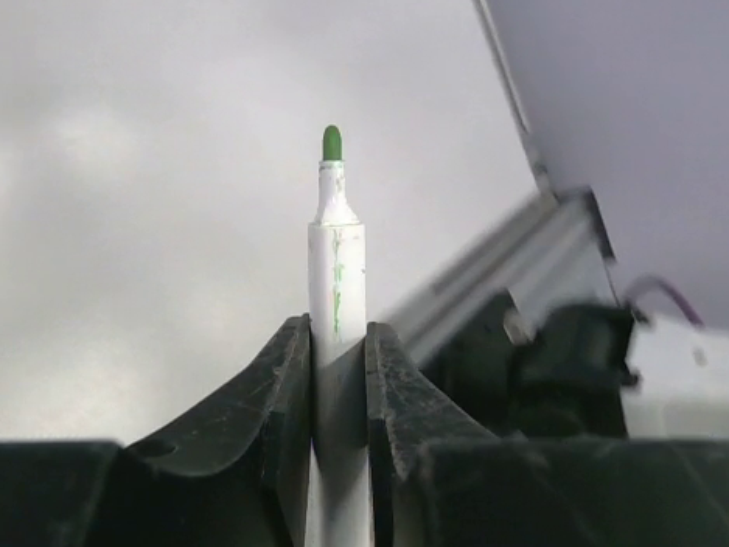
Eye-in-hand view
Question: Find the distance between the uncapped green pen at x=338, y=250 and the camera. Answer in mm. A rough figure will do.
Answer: 131mm

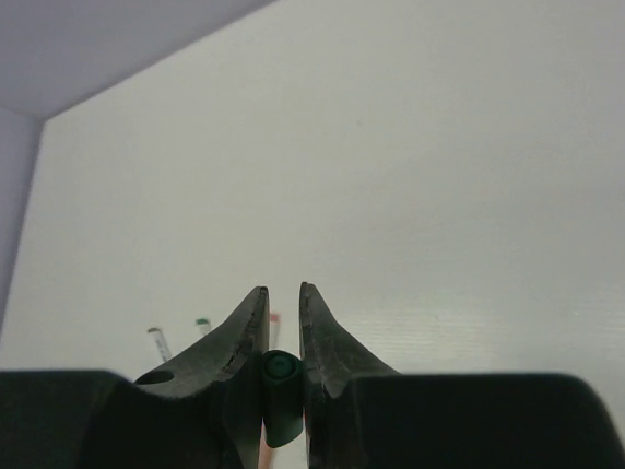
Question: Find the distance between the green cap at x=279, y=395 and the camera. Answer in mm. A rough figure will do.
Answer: 120mm

